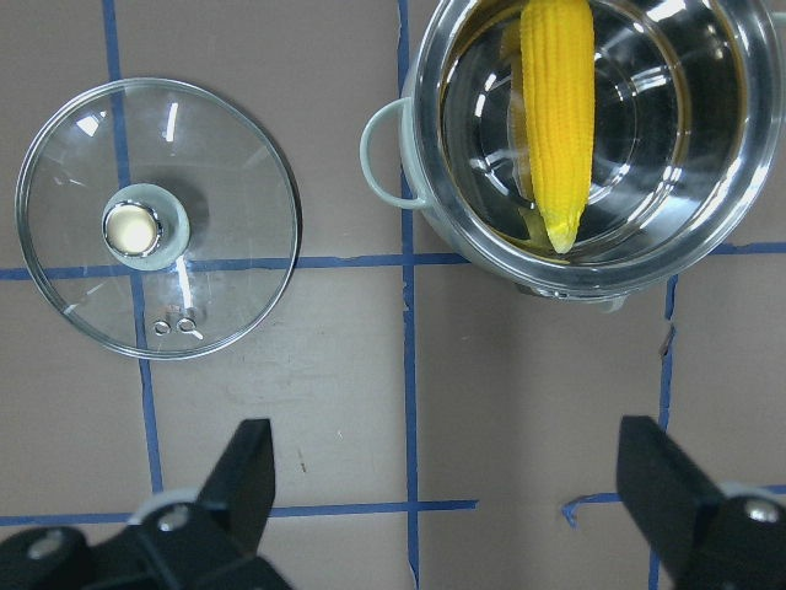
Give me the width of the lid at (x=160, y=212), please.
23.9 cm

